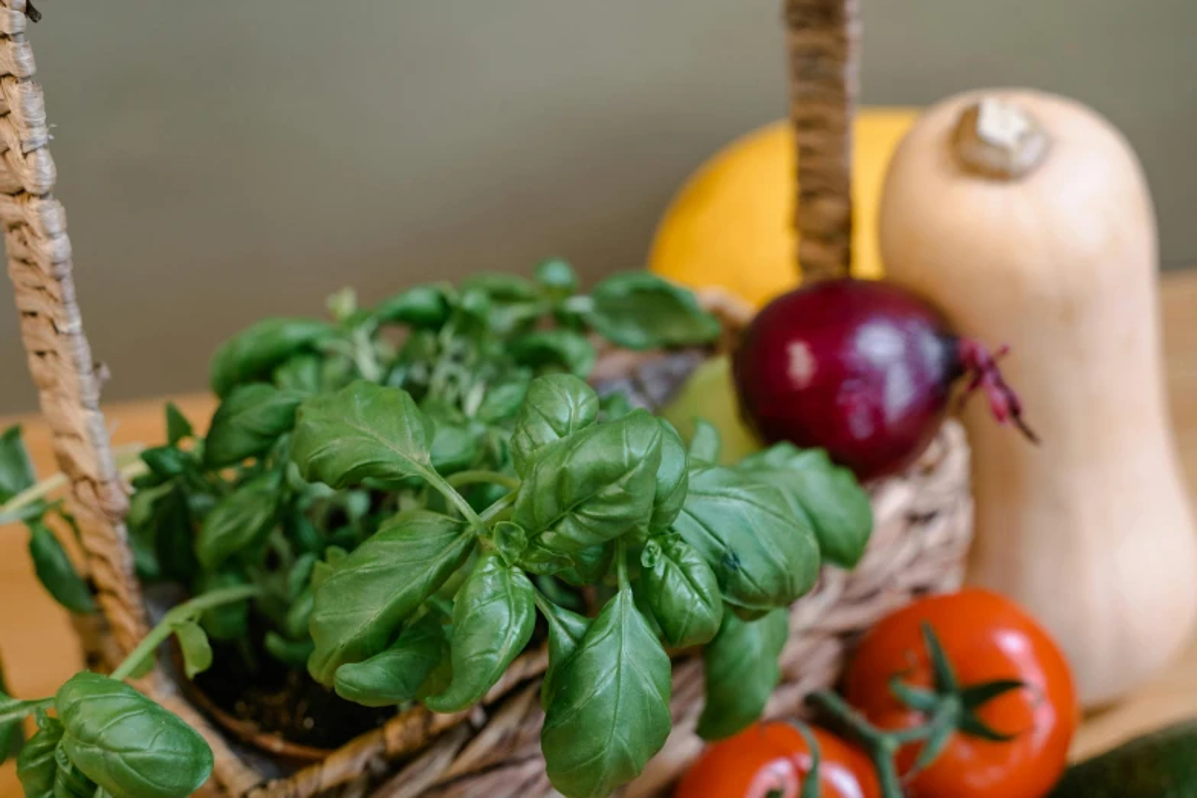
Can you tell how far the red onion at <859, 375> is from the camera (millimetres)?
Roughly 551 mm.

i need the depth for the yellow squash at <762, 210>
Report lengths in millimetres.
Roughly 726 mm.

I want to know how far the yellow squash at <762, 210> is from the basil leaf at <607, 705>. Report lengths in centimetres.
Roughly 36.0 cm.

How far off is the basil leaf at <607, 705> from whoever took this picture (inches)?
Roughly 16.1 in.

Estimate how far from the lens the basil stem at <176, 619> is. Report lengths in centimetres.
Roughly 47.2 cm.

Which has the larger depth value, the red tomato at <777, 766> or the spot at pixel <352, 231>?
The spot at pixel <352, 231>.

